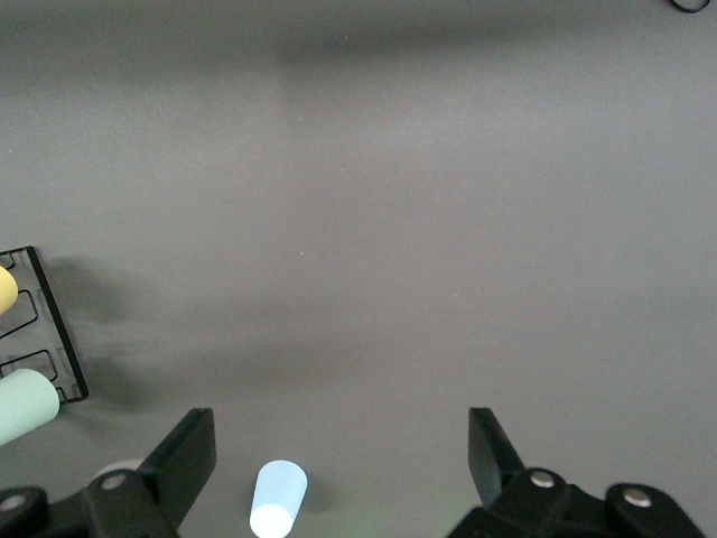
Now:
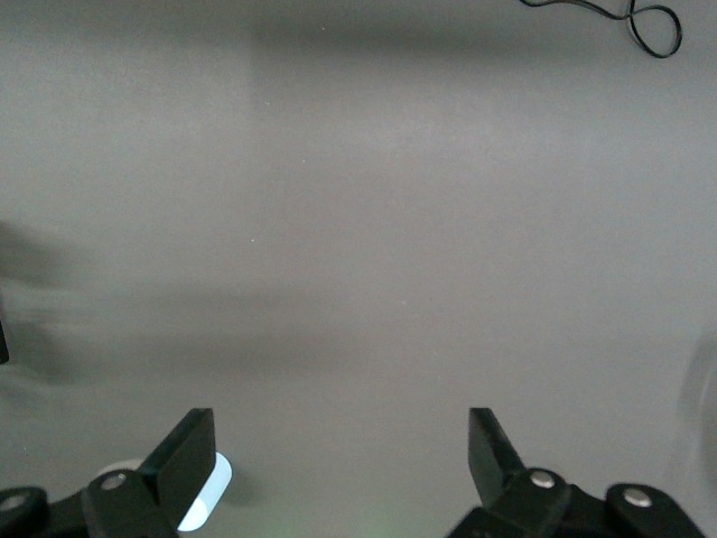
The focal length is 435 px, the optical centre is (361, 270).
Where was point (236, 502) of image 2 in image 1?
[316, 508]
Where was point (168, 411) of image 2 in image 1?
[240, 428]
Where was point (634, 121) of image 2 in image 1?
[671, 82]
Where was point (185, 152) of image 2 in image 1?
[227, 177]
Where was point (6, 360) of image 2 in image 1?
[86, 395]
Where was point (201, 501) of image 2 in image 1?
[281, 509]
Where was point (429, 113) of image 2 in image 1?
[460, 105]
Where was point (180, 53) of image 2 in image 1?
[212, 82]
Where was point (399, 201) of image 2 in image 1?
[440, 195]
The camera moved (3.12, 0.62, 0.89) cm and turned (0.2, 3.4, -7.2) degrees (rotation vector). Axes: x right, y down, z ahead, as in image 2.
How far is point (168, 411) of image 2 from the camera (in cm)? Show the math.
Match in image 1: (240, 428)
Lens distortion: small
Corrected for the turn = (240, 428) rotated by (-0.2, -3.4, 7.2) degrees = (192, 414)
Shift in x = 192 − 168 = 24 px
Pixels from centre = 192 − 361 = -169 px
Depth = (focal length × move right − pixels from centre × move ahead) ÷ shift = (435 × 3.12 − (-169) × 0.89) ÷ 24 = (1357.2 − (-150.41)) ÷ 24 = 1507.61 ÷ 24 = 62.8 cm
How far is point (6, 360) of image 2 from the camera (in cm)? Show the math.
Match in image 1: (86, 395)
Lens distortion: small
Corrected for the turn = (86, 395) rotated by (-0.2, -3.4, 7.2) degrees = (34, 363)
Shift in x = 34 − 6 = 28 px
Pixels from centre = 34 − 361 = -327 px
Depth = (focal length × move right − pixels from centre × move ahead) ÷ shift = (435 × 3.12 − (-327) × 0.89) ÷ 28 = (1357.2 − (-291.03)) ÷ 28 = 1648.23 ÷ 28 = 58.9 cm
